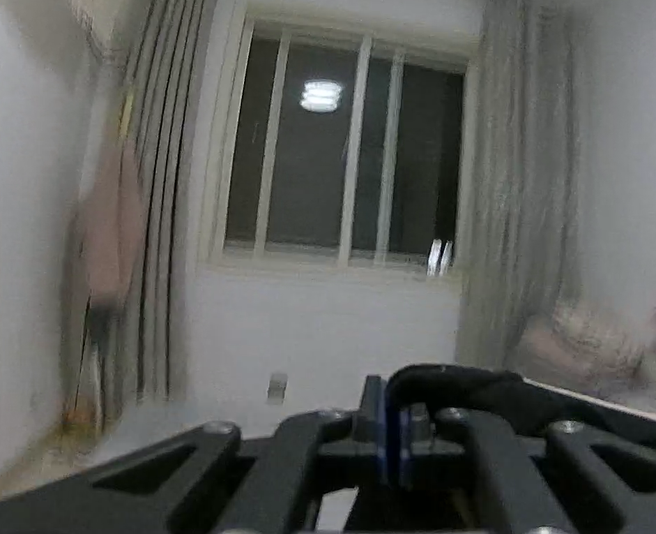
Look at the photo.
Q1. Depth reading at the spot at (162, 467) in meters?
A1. Looks like 0.09 m.

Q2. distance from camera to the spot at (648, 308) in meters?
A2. Looks like 2.22 m.

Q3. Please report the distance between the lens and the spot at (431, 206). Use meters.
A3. The depth is 2.94 m.

